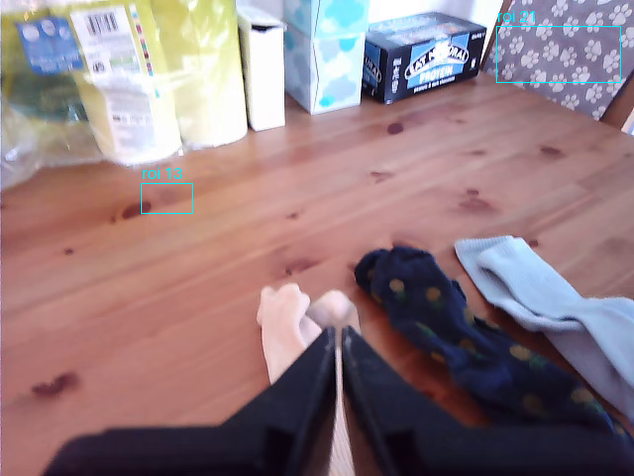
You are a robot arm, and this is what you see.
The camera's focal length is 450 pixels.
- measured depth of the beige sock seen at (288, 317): 14.4 inches
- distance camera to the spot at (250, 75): 25.7 inches
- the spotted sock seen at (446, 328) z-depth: 14.7 inches
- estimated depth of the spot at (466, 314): 15.1 inches
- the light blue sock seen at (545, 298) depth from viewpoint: 16.9 inches
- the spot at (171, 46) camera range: 22.8 inches
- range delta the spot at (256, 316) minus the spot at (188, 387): 2.2 inches
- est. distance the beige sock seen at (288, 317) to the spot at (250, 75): 16.7 inches
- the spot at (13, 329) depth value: 16.2 inches
